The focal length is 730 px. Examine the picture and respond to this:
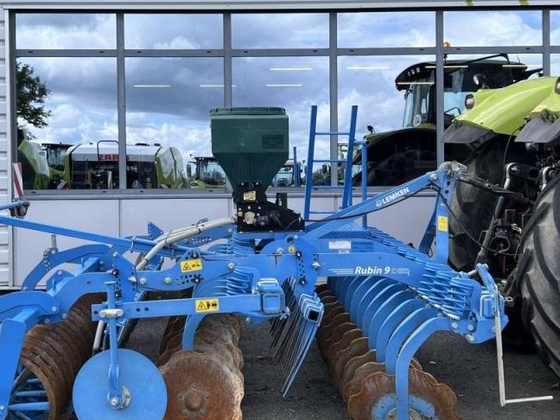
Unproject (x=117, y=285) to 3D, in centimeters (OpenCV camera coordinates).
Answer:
(-74, 34, 325)

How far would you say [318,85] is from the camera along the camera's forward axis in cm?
676

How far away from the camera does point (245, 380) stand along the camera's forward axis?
14.3 feet

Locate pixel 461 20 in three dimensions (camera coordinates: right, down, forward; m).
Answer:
(1.68, -1.76, 6.74)

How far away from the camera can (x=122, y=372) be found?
124 inches

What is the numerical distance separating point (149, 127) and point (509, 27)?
3.47 metres

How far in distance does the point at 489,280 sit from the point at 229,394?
4.17 ft

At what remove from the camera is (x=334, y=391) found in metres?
4.14

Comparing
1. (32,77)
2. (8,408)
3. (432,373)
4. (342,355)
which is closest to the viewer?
(8,408)

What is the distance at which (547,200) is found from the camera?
11.1ft

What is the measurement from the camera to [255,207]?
3881 mm

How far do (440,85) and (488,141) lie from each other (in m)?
2.02

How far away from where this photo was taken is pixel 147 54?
21.6 ft

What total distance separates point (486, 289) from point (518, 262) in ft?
0.97

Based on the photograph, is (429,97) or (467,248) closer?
(467,248)

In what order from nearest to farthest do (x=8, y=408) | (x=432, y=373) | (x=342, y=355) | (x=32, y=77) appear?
(x=8, y=408) < (x=342, y=355) < (x=432, y=373) < (x=32, y=77)

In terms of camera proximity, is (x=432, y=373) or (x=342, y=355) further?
(x=432, y=373)

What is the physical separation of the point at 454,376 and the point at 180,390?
1915mm

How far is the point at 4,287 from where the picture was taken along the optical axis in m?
6.38

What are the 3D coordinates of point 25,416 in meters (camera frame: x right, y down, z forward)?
(-1.16, 0.93, 3.29)

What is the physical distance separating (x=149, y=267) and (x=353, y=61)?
378 centimetres

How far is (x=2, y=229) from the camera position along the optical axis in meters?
6.40

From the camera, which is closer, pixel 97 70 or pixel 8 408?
pixel 8 408
